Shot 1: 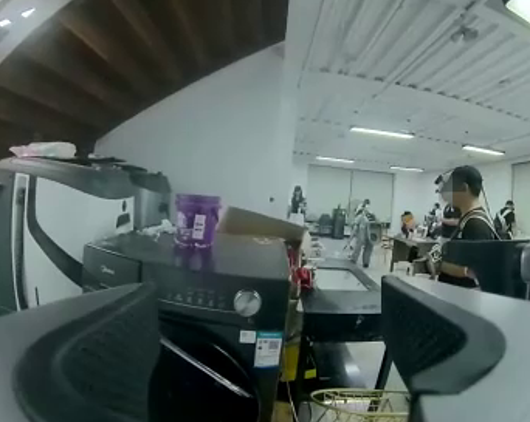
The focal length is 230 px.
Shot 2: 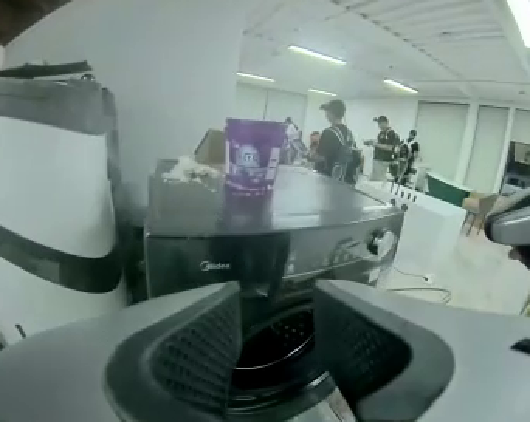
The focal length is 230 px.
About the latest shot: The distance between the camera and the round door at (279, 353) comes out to 0.72 metres.
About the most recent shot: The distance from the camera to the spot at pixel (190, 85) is 1.39 metres.
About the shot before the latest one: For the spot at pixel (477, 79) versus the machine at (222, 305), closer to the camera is the machine at (222, 305).
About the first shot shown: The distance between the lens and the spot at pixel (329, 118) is 3.94 metres.
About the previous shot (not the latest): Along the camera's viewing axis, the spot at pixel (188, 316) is 0.57 metres out.
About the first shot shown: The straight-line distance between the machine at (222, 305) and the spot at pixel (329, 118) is 4.09 metres.
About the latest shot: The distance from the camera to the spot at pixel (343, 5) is 2.09 metres.
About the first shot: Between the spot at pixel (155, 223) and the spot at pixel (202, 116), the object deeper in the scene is the spot at pixel (202, 116).
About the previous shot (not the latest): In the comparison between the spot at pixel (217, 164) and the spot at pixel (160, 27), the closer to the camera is the spot at pixel (160, 27).
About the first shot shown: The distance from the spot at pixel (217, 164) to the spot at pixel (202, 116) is 0.45 metres.
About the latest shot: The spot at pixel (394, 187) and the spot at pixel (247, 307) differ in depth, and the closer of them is the spot at pixel (247, 307).
